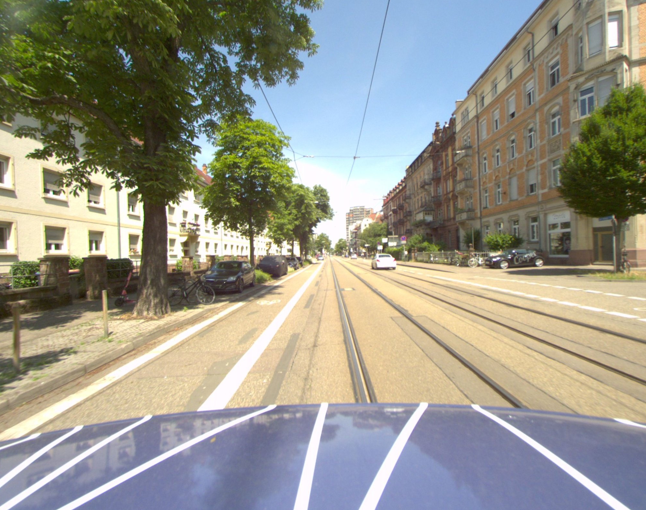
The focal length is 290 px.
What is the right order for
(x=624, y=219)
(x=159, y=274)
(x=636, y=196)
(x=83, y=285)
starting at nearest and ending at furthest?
(x=159, y=274) < (x=83, y=285) < (x=636, y=196) < (x=624, y=219)

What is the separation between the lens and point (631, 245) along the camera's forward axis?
59.5ft

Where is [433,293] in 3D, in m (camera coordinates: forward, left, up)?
(10.95, -4.14, -1.44)

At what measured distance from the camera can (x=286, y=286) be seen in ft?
52.1

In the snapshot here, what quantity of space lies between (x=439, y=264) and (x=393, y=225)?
51.3m

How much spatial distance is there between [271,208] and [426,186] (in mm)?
37070

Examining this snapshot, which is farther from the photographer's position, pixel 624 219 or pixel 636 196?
pixel 624 219

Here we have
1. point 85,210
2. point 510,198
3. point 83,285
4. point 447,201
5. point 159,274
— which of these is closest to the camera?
point 159,274

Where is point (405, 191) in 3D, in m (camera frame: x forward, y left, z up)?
(65.94, -18.60, 14.25)

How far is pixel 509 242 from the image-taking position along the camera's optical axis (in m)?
23.4

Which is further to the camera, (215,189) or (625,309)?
(215,189)

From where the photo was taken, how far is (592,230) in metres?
19.7

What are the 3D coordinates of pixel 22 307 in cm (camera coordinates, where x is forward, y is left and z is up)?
(822, 835, -146)

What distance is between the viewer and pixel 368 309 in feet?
27.1

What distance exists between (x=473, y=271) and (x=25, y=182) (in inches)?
1028

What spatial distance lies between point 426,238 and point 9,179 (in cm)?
4153

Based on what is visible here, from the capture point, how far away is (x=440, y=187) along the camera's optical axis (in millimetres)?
45421

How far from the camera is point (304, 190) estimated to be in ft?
122

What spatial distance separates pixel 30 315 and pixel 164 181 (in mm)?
5792

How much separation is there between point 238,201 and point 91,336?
12536 millimetres

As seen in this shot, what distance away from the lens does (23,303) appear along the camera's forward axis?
831cm

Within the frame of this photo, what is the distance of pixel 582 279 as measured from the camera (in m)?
14.0

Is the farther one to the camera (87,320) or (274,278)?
(274,278)
